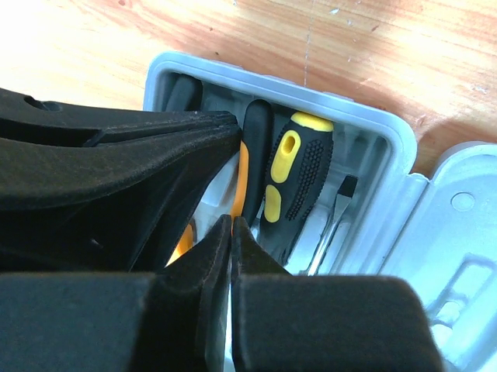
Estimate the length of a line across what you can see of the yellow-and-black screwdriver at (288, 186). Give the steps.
Physical size: about 2.3 cm
Opposite edges: (266, 179), (317, 196)
Apparent size = sqrt((317 - 266)^2 + (196 - 179)^2) = 54 px
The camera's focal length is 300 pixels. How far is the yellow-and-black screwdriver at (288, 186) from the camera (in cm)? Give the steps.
Distance = focal length * physical size / apparent size = 300 * 2.3 / 54 = 12.8 cm
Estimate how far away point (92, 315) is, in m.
0.030
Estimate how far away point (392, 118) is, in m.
0.109
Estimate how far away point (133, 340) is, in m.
0.029
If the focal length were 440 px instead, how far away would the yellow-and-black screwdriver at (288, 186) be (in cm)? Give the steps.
Distance = focal length * physical size / apparent size = 440 * 2.3 / 54 = 18.7 cm
